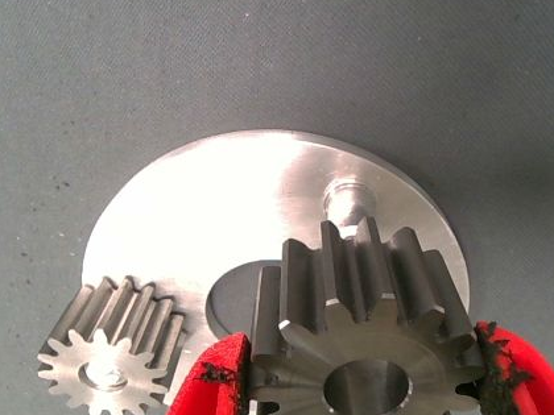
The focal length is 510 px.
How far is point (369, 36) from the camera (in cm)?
13.9
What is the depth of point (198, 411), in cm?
7.5
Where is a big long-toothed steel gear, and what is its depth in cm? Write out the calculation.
Location: (363, 349)
Endpoints: (253, 340), (474, 340)
Size in the image = 474 − 253 = 221 px
Real size ≈ 3.7 cm
Depth = focal length × real size ÷ size in the image = 510 × 3.7 ÷ 221 = 8.5 cm
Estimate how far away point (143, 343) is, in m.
0.16
